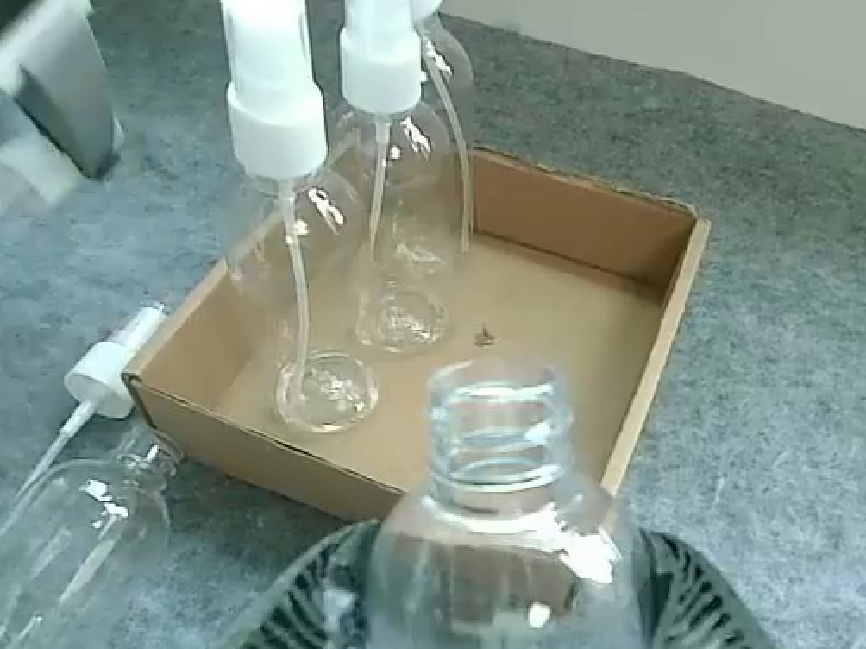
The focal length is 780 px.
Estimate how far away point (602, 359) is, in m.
0.304
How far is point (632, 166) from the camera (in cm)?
38.2
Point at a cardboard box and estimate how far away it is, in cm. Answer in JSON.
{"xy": [578, 273], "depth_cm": 33.1}
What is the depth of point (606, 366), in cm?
30.3
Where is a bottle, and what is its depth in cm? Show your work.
Pixel: (295, 221)
Edges: (229, 212), (360, 202)
Size in the image = √((360 − 229)² + (212 − 202)²) = 131 px
Physical size ≈ 3.5 cm
Distance = focal length × physical size / size in the image = 780 × 3.5 / 131 = 20.8 cm
